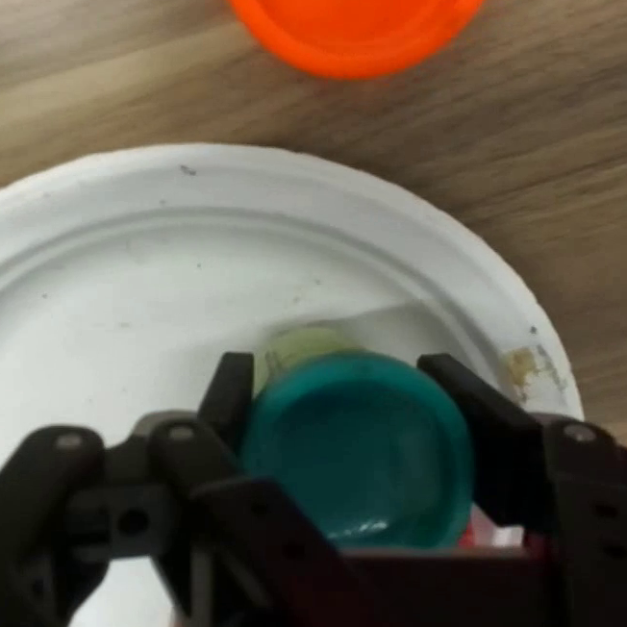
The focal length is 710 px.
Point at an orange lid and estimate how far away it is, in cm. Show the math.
Position in the image: (352, 9)
Opposite edges: (236, 12), (475, 12)
Apparent span = 475 − 236 = 239 px
Physical span ≈ 4.2 cm
Depth = focal length × physical span / apparent span = 710 × 4.2 / 239 = 12.5 cm
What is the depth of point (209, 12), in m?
0.177
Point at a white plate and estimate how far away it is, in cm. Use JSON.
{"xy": [130, 265], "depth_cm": 19.7}
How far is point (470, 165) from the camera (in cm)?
18.7
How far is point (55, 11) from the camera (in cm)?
17.8
